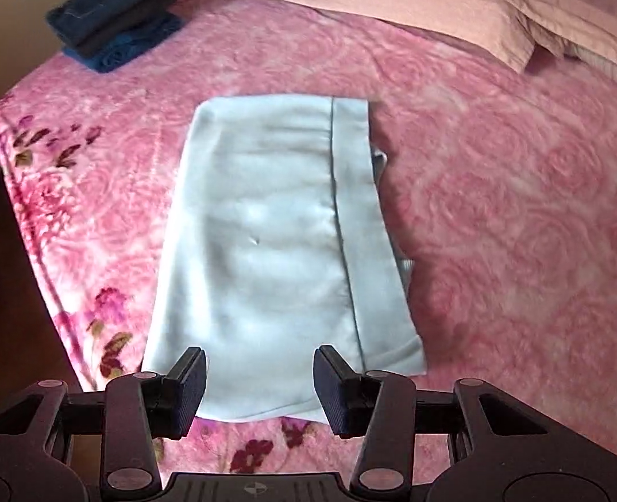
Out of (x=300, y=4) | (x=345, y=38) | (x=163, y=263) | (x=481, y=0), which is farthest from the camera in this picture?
(x=300, y=4)

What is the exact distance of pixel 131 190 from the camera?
0.604 metres

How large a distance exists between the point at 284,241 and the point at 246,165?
0.440 feet

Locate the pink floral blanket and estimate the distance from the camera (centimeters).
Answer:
[544, 229], 45.5 centimeters

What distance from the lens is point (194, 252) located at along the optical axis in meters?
0.477

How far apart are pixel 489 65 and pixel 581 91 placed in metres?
0.165

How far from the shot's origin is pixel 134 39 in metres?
0.835

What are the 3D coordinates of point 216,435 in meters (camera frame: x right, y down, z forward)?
(-0.085, 0.178, 0.378)

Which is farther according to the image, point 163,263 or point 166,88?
point 166,88

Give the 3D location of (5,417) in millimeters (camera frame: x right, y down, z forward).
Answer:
(-60, 34, 66)

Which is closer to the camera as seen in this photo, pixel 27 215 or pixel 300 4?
pixel 27 215

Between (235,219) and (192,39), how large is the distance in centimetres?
60.6

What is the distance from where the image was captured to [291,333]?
16.51 inches

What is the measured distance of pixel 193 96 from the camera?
0.725 meters

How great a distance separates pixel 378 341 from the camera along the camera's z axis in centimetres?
40.1

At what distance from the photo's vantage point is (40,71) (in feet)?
3.125

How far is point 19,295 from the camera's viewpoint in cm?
125.3

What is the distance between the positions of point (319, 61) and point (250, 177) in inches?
12.37
